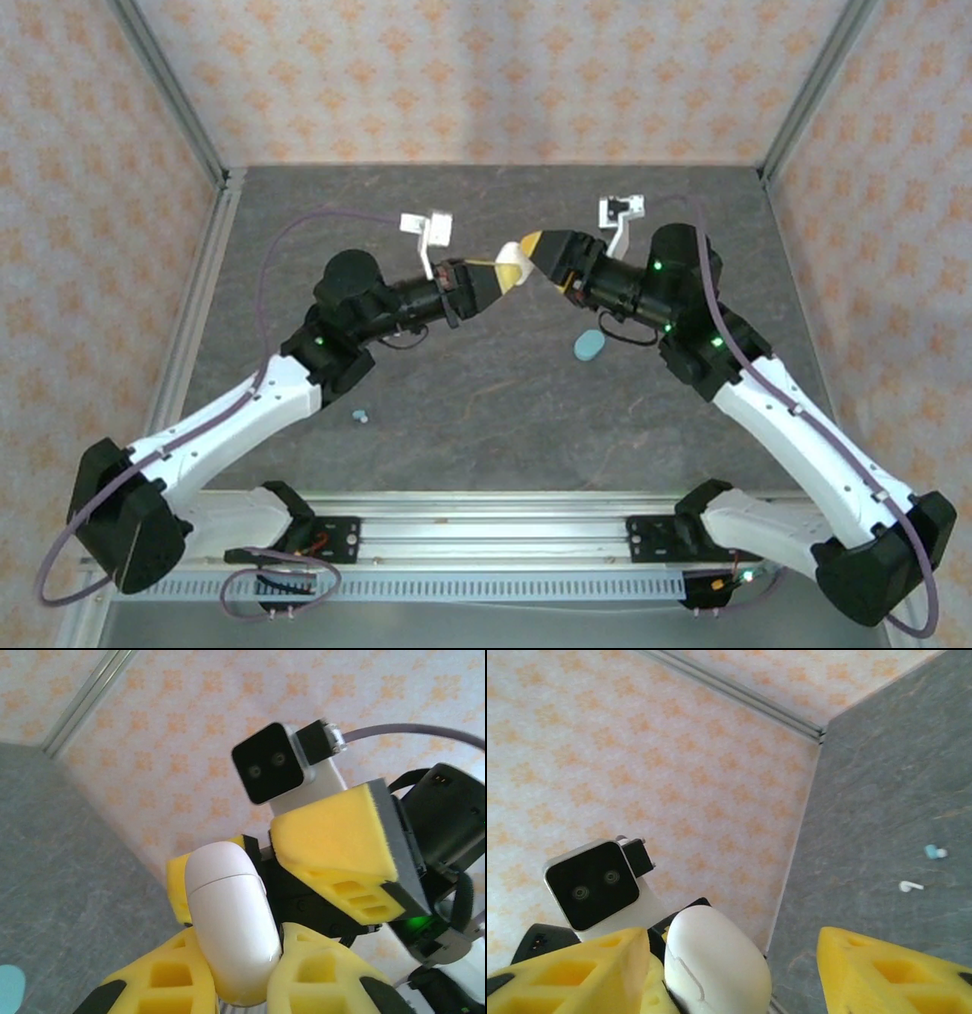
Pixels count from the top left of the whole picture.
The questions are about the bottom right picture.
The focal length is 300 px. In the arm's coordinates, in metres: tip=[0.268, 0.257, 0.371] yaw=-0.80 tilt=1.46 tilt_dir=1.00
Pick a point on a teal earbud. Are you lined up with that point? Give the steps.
Teal earbud: pixel (934, 852)
Spot straight below the gripper: (748, 944)
Error right in the image ≈ -0.053 m (as if seen from straight overhead; perspective puts the point's pixel right of the landing spot)
Error up in the image ≈ 0.241 m
Image right, in the arm's axes = (cos(yaw), sin(yaw)) = (cos(-0.80), sin(-0.80)) = (0.697, -0.717)
Image up, in the arm's axes = (-sin(yaw), cos(yaw)) = (0.717, 0.697)
Move = error right · image right + error up · image up = -0.053 · (0.697, -0.717) + 0.241 · (0.717, 0.697) = (0.136, 0.206) m
New position = tip + move = (0.268, 0.257) + (0.136, 0.206) = (0.404, 0.463) m
Distance to move = √(0.136² + 0.206²) = 0.247 m
Lined up (within 0.02 m)? 0.247 ≥ 0.02, so no
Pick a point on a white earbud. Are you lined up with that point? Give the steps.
White earbud: pixel (911, 886)
Spot straight below the gripper: (748, 944)
Error right in the image ≈ -0.108 m (as if seen from straight overhead; perspective puts the point's pixel right of the landing spot)
Error up in the image ≈ 0.225 m
Image right, in the arm's axes = (cos(yaw), sin(yaw)) = (cos(-0.80), sin(-0.80)) = (0.697, -0.717)
Image up, in the arm's axes = (-sin(yaw), cos(yaw)) = (0.717, 0.697)
Move = error right · image right + error up · image up = -0.108 · (0.697, -0.717) + 0.225 · (0.717, 0.697) = (0.086, 0.234) m
New position = tip + move = (0.268, 0.257) + (0.086, 0.234) = (0.354, 0.491) m
Distance to move = √(0.086² + 0.234²) = 0.249 m
Lined up (within 0.02 m)? 0.249 ≥ 0.02, so no
